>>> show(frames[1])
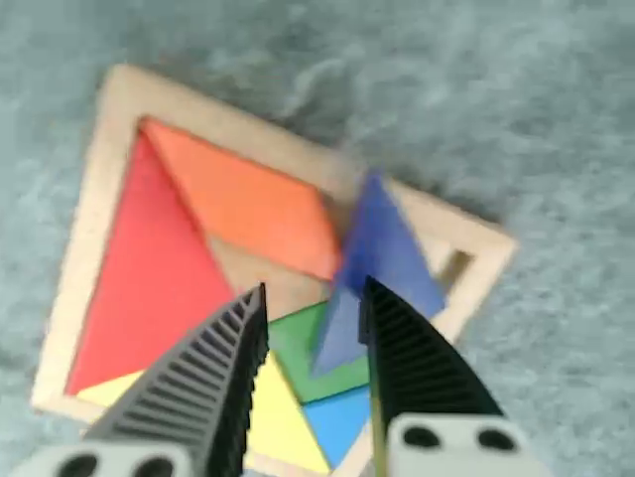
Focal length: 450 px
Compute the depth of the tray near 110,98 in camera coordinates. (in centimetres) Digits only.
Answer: 10.5
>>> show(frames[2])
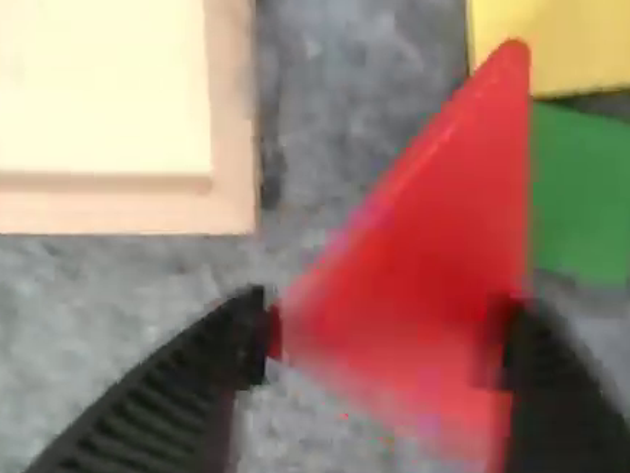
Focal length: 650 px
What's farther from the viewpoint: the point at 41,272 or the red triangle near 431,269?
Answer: point at 41,272
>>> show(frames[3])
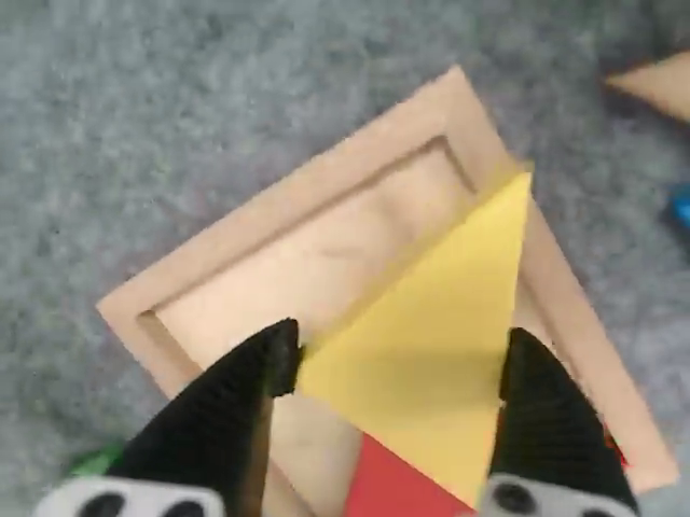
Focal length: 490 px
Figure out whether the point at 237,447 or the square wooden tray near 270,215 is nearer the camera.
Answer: point at 237,447
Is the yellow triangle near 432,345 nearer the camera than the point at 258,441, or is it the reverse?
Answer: point at 258,441
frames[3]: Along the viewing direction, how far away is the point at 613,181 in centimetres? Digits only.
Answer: 12.3
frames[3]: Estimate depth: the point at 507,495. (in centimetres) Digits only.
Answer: 7.4
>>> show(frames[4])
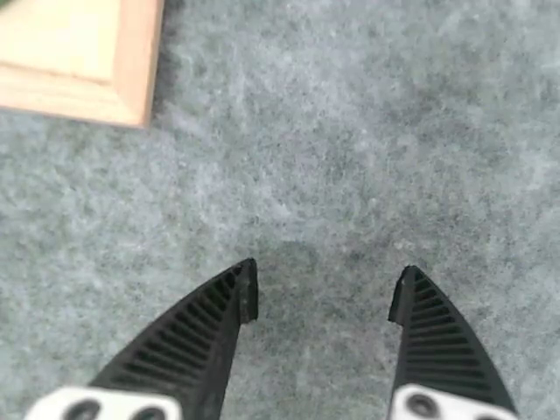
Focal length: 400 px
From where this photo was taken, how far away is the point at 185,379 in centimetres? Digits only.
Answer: 8.0
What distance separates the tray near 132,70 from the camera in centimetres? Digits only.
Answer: 10.7
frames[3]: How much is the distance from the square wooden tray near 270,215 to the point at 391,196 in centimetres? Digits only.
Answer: 3.4
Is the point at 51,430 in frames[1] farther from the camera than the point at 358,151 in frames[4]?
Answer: yes
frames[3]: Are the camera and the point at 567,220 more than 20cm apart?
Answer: no
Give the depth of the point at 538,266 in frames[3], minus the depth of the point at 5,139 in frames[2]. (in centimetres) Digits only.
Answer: -2.8
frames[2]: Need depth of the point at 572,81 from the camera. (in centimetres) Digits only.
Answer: 14.0
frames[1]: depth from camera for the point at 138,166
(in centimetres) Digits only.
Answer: 11.2
